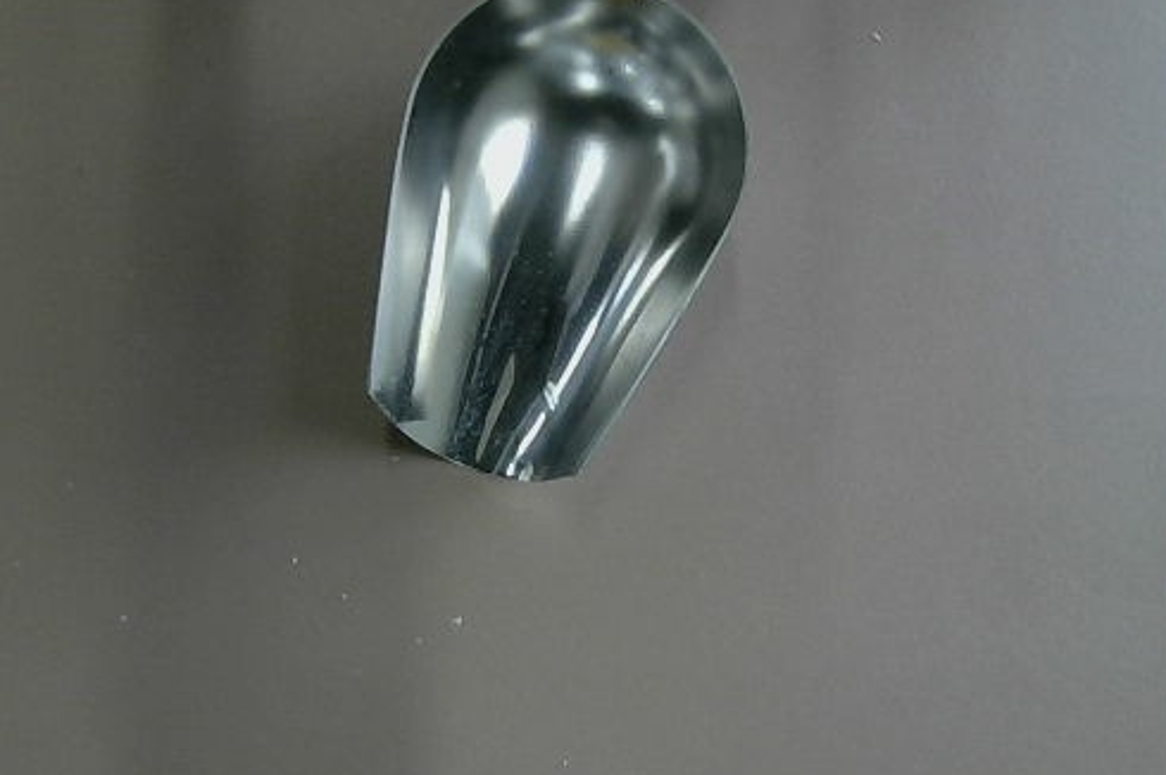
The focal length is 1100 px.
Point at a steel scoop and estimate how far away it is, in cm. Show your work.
Position in the image: (560, 291)
Endpoints: (405, 113), (743, 169)
Span in the image = sqrt((743 - 405)^2 + (169 - 113)^2) = 343 px
Actual span: about 9.6 cm
Distance = focal length * actual span / span in the image = 1100 * 9.6 / 343 = 30.8 cm
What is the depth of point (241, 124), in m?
0.344
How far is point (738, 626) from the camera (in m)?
0.343
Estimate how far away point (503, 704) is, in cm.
33.9
